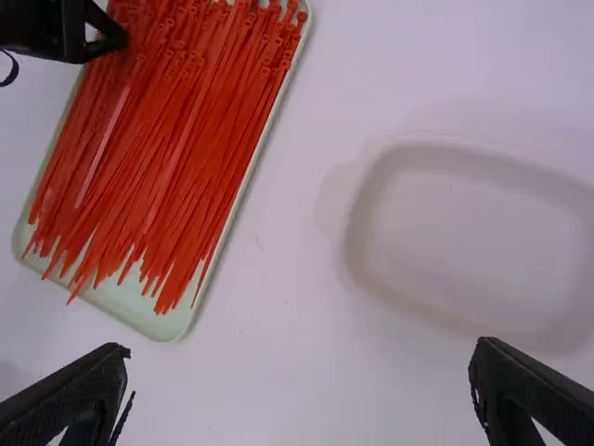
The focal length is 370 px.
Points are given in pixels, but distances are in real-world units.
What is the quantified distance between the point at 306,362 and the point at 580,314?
21.3 centimetres

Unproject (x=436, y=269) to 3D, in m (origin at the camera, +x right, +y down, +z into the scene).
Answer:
(0.113, 0.035, 0.297)

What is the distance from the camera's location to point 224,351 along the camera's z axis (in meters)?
0.34

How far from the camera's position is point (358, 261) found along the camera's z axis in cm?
31.5

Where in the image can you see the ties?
(158,158)

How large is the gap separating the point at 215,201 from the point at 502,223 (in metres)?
0.26

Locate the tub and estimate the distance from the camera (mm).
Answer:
(372, 168), 289 mm

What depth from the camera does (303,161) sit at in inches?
13.62

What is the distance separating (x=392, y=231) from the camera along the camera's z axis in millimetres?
311

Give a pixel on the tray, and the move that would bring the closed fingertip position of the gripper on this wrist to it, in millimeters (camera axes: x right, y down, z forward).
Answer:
(140, 312), offset (-162, 52, 276)

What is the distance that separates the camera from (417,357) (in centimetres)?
29.3

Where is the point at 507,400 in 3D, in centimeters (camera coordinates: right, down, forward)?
(4.7, 3.9, 8.1)

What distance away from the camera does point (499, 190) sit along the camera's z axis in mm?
292

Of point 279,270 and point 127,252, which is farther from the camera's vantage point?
point 127,252

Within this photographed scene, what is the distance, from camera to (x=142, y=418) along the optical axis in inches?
13.95

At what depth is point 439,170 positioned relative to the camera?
0.997ft

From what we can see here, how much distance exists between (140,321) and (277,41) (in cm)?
31.2

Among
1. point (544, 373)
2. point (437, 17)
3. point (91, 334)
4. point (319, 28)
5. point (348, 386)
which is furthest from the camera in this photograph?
point (91, 334)

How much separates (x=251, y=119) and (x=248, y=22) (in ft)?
0.34

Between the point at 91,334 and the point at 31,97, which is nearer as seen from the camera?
the point at 91,334
